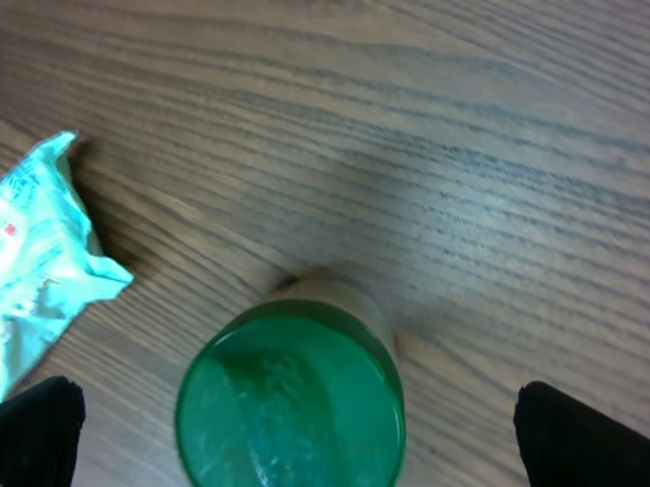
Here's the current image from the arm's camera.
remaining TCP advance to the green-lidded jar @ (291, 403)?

1.5 cm.

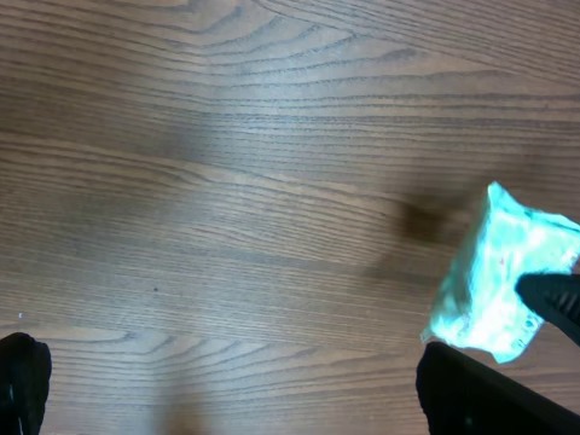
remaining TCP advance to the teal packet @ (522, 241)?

15.9 cm.

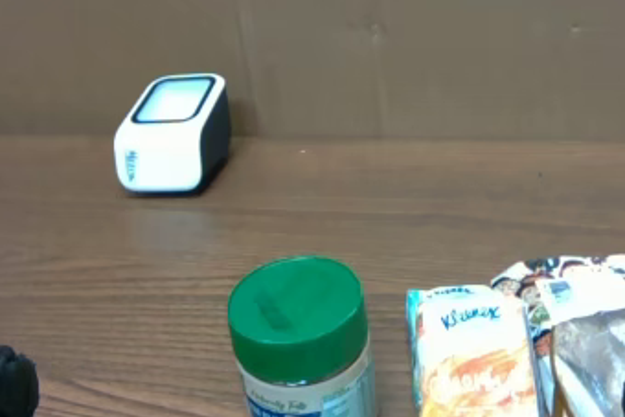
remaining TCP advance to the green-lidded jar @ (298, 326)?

13.7 cm.

